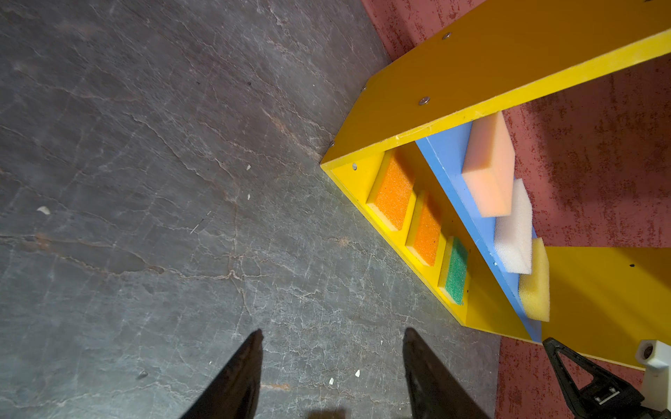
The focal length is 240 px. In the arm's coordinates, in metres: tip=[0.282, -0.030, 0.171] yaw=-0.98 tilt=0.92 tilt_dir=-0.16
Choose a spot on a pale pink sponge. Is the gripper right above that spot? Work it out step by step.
Pale pink sponge: at (488, 172)
Spot straight below the gripper: (209, 290)
Error right in the image ~ 0.207 m
Error up in the image ~ 0.107 m
Image right, in the arm's axes = (cos(yaw), sin(yaw)) = (cos(-0.98), sin(-0.98)) = (0.557, -0.830)
Image up, in the arm's axes = (-sin(yaw), cos(yaw)) = (0.830, 0.557)
Move = error right * image right + error up * image up = 0.207 * (0.557, -0.830) + 0.107 * (0.830, 0.557) = (0.204, -0.112) m
Target = tip + move = (0.282, -0.030) + (0.204, -0.112) = (0.486, -0.142) m
Distance to move = sqrt(0.204**2 + (-0.112)**2) = 0.233 m
Lined up (within 0.02 m)? 0.233 >= 0.02, so no
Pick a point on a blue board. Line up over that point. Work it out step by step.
Blue board: at (444, 146)
Spot straight below the gripper: (209, 290)
Error right in the image ~ 0.165 m
Error up in the image ~ 0.129 m
Image right, in the arm's axes = (cos(yaw), sin(yaw)) = (cos(-0.98), sin(-0.98)) = (0.557, -0.830)
Image up, in the arm's axes = (-sin(yaw), cos(yaw)) = (0.830, 0.557)
Move = error right * image right + error up * image up = 0.165 * (0.557, -0.830) + 0.129 * (0.830, 0.557) = (0.199, -0.065) m
Target = tip + move = (0.282, -0.030) + (0.199, -0.065) = (0.481, -0.095) m
Distance to move = sqrt(0.199**2 + (-0.065)**2) = 0.209 m
Lined up to begin with (within 0.02 m)? 0.209 >= 0.02, so no
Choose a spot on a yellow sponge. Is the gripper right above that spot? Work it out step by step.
Yellow sponge: at (534, 282)
Spot straight below the gripper: (209, 290)
Error right in the image ~ 0.428 m
Error up in the image ~ -0.015 m (as if seen from straight overhead; perspective puts the point's pixel above the landing spot)
Image right, in the arm's axes = (cos(yaw), sin(yaw)) = (cos(-0.98), sin(-0.98)) = (0.557, -0.830)
Image up, in the arm's axes = (-sin(yaw), cos(yaw)) = (0.830, 0.557)
Move = error right * image right + error up * image up = 0.428 * (0.557, -0.830) + (-0.015) * (0.830, 0.557) = (0.226, -0.364) m
Target = tip + move = (0.282, -0.030) + (0.226, -0.364) = (0.508, -0.394) m
Distance to move = sqrt(0.226**2 + (-0.364)**2) = 0.428 m
Lined up (within 0.02 m)? 0.428 >= 0.02, so no
